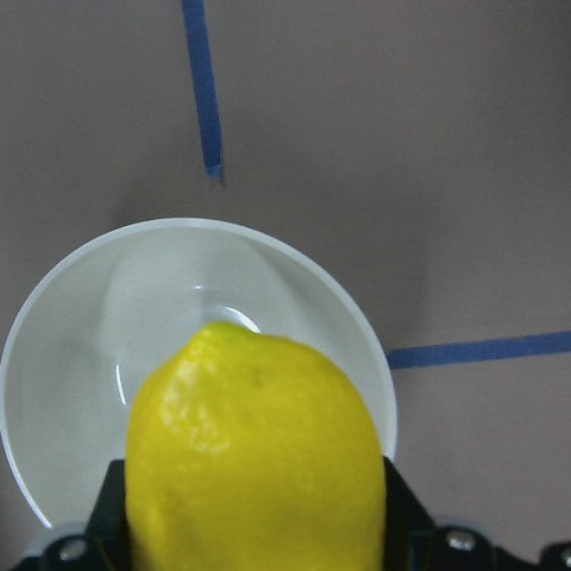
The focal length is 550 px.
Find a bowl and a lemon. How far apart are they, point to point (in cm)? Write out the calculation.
Bowl: pixel (121, 303), depth ≈ 26.6 cm
Lemon: pixel (256, 466), depth ≈ 11.4 cm
Offset in the image plane ≈ 5.9 cm
Depth offset = 26.6 - 11.4 = 15.2 cm
Straight-line distance = √(offset in the image plane² + depth offset²) = √(5.9² + 15.2²) = 16.3 cm
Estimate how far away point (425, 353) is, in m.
0.261
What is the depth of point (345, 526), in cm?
11.7
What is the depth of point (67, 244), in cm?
27.9
